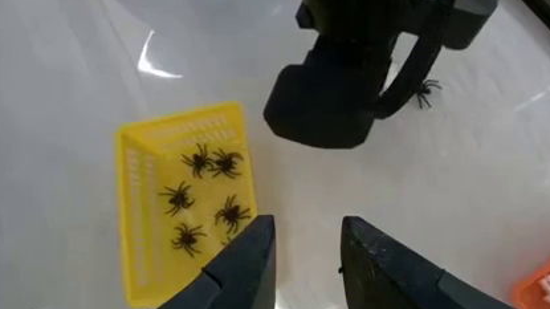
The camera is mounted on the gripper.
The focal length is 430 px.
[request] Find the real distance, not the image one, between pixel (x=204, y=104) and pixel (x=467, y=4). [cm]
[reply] 26.0
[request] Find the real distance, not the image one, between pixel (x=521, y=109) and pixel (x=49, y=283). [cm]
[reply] 45.7
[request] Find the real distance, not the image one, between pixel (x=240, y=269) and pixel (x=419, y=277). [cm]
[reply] 3.1
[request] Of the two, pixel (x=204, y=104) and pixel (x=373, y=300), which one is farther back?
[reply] pixel (x=204, y=104)
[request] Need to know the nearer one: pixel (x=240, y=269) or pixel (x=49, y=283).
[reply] pixel (x=240, y=269)
